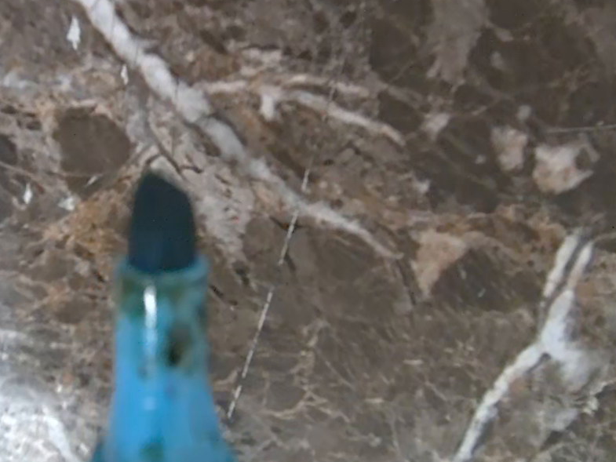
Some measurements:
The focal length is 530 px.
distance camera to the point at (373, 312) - 137 millimeters
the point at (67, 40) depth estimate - 96 millimeters
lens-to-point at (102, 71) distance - 100 millimeters
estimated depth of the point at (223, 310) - 121 millimeters
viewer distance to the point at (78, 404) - 112 millimeters
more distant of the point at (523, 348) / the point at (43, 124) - the point at (523, 348)
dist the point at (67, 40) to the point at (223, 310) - 65 millimeters
